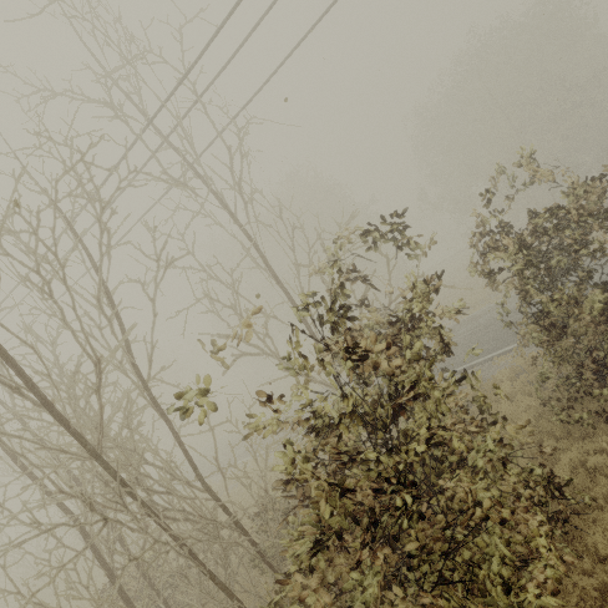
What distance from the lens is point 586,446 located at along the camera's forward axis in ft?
23.3

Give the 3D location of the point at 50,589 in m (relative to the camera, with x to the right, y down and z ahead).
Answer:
(-12.26, 13.94, 19.27)

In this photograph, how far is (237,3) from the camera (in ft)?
24.8

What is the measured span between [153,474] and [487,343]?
32.8 meters

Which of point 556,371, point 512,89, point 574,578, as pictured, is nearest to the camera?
point 574,578

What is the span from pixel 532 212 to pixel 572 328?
226 cm

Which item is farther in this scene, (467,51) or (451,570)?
(467,51)

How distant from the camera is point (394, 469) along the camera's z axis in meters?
3.22

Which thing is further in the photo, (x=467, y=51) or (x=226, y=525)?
(x=467, y=51)

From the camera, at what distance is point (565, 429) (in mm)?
7882

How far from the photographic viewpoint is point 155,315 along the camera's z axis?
658 centimetres

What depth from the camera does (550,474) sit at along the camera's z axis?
5.12m

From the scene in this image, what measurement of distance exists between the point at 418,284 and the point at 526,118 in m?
31.3

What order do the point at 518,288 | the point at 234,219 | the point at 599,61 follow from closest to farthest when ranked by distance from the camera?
the point at 518,288
the point at 234,219
the point at 599,61

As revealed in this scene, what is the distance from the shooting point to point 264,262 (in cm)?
971

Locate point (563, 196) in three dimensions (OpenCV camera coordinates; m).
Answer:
(4.80, -1.96, 7.21)

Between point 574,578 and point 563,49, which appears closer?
point 574,578

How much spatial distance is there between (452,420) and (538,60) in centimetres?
3414

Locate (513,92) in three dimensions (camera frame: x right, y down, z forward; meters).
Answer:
(14.49, -14.40, 27.57)

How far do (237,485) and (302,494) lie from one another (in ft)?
52.2

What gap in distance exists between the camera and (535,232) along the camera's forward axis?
277 inches

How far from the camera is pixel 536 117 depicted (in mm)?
29278
